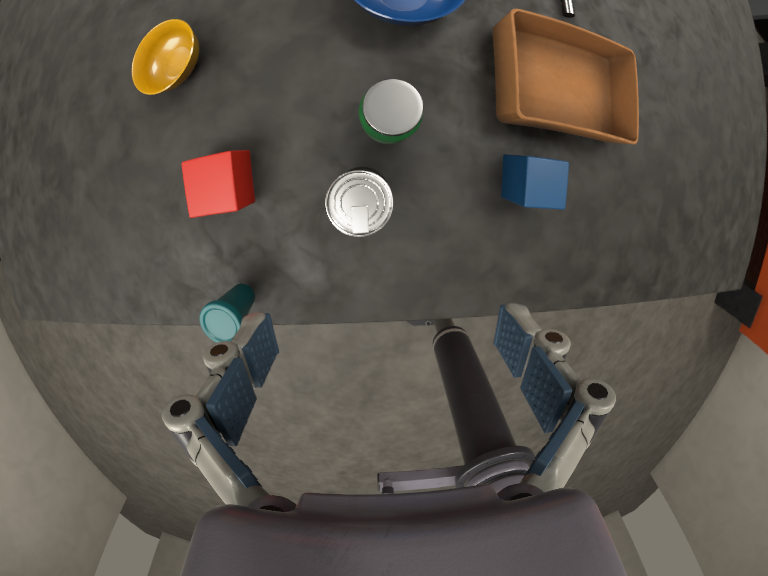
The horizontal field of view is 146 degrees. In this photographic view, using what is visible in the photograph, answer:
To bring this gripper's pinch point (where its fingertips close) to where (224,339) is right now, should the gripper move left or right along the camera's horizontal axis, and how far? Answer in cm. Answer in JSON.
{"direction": "left", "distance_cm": 17.6}

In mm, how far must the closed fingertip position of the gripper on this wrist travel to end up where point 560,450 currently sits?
92

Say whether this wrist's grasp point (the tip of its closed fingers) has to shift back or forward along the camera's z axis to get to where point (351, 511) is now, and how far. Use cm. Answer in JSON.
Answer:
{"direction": "back", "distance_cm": 9.5}

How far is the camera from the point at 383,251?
13.32 inches

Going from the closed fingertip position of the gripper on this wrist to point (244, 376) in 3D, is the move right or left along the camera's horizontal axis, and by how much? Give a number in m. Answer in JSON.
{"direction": "left", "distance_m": 0.054}

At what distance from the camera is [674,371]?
175.0cm

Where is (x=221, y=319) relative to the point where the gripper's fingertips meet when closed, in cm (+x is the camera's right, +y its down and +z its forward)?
(-17.3, 1.4, 14.8)

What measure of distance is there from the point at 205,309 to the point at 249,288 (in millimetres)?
74

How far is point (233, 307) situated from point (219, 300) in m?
0.018

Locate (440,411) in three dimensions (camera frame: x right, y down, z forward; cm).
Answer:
(33.2, 72.5, 165.4)

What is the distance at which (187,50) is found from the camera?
0.704 feet

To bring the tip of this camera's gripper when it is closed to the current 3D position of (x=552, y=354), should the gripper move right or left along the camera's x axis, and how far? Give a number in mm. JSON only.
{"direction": "right", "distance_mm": 61}

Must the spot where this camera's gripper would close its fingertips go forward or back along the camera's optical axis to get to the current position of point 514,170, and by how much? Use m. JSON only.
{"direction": "forward", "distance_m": 0.132}

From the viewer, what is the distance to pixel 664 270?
1.185ft

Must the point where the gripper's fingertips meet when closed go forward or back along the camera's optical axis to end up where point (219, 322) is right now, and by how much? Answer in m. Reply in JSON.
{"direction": "forward", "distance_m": 0.149}

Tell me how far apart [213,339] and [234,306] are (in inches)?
1.85

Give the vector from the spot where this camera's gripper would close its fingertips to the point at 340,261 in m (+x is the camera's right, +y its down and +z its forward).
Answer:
(-0.051, -0.049, 0.203)

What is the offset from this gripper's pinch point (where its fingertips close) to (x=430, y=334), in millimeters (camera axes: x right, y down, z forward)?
(220, 202, 1272)

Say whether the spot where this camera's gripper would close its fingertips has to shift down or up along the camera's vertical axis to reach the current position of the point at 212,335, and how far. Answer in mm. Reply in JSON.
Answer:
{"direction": "down", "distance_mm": 33}

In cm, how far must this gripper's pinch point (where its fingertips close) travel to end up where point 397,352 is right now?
134.5
